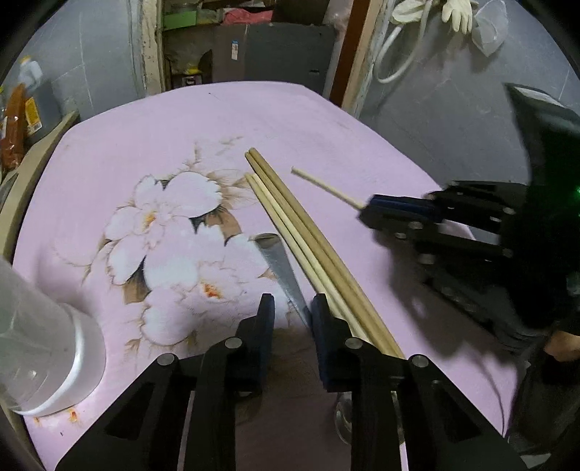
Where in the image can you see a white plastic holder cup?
(40, 344)

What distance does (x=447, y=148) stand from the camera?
0.585m

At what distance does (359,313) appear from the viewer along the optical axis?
0.403 feet

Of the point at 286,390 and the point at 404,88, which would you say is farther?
the point at 404,88

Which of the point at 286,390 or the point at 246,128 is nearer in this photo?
the point at 286,390

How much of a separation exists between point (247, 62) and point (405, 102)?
0.680 meters

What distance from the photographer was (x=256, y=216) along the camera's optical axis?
0.158m

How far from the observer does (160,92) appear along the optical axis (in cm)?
42.2

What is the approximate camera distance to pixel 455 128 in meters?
0.516

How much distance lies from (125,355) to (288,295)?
0.107 metres

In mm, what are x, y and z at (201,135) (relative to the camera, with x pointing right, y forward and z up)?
(-95, 201, 115)

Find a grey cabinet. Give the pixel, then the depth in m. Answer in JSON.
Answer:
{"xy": [276, 54], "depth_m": 0.732}

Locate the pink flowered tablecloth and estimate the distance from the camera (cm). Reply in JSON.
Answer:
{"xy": [145, 144], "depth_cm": 18.5}

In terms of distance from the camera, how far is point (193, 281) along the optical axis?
120 millimetres

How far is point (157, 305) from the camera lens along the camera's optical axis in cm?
10.7

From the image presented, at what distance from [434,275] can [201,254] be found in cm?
13.3

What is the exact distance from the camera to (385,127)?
0.785 metres

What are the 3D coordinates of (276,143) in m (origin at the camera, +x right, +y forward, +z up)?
(-0.016, 0.209, 0.103)

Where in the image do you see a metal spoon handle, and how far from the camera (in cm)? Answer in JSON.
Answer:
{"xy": [282, 272], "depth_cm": 13.7}

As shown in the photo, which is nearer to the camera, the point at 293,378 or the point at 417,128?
the point at 293,378

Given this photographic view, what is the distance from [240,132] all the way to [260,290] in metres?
0.174
